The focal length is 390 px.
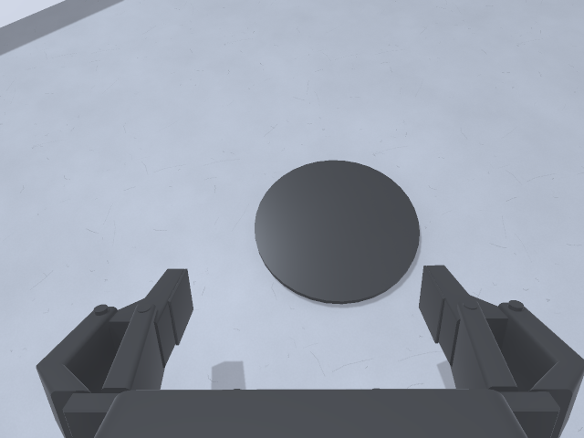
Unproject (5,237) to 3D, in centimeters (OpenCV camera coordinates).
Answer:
(-17.2, 1.1, 23.7)

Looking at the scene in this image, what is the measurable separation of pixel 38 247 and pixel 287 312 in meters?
0.153

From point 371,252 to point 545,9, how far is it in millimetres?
289

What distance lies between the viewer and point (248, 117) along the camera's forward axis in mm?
283

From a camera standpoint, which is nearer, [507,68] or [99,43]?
[507,68]

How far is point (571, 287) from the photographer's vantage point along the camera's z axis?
0.675ft

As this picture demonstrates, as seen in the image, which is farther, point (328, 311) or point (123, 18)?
point (123, 18)

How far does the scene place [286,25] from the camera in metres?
0.341

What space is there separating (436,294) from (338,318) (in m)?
0.067

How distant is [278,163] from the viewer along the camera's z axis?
0.259m

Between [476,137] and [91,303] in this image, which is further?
[476,137]

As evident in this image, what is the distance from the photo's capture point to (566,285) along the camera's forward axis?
0.678 ft

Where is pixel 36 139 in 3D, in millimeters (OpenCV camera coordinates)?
(-182, -57, 280)

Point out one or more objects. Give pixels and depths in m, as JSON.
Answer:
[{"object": "coaster", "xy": [337, 232], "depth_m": 0.225}]

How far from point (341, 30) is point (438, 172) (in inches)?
6.41

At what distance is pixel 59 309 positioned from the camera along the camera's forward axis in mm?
211

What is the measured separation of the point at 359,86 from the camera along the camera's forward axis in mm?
296

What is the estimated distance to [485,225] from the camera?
22.8 cm
